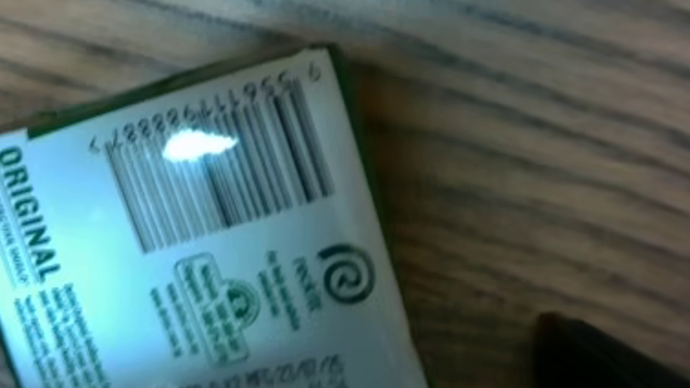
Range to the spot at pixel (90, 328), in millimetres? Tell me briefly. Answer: The spot at pixel (90, 328) has a depth from the camera of 73 mm.
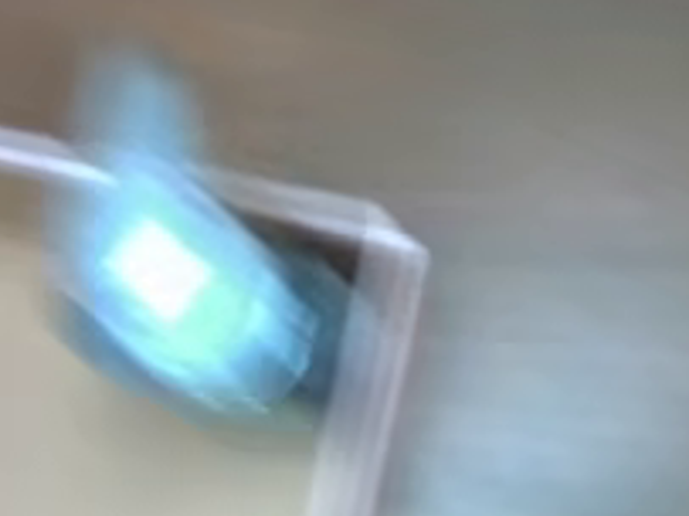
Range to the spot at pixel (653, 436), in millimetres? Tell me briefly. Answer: The spot at pixel (653, 436) has a depth from the camera of 376 mm.
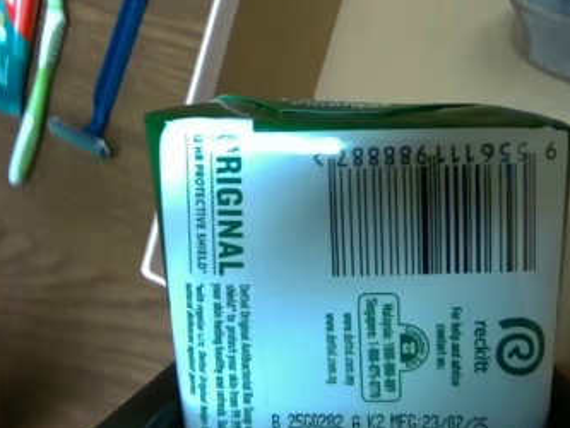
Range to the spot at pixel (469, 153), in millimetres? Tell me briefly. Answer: The spot at pixel (469, 153) has a depth from the camera of 63 mm.
